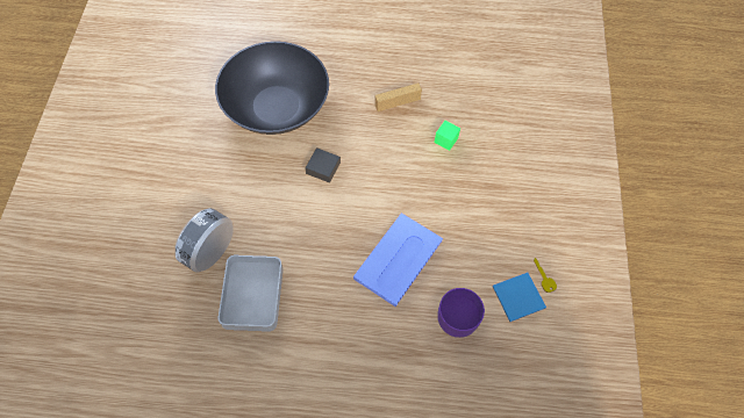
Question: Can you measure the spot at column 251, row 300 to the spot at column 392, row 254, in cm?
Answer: 20.4

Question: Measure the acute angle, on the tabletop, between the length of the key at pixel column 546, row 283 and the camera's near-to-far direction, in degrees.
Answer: 23

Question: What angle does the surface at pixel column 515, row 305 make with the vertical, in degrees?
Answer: 90

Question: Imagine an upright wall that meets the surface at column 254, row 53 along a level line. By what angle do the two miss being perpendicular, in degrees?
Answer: 64

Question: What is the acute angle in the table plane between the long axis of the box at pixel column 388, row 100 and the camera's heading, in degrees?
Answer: 68

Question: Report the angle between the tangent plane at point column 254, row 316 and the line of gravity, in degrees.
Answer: 90

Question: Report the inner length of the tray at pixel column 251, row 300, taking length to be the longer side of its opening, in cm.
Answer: 9.6

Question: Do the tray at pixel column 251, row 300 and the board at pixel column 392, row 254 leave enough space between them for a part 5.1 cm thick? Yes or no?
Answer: Yes.

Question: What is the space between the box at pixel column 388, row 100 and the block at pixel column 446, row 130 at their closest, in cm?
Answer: 6.8

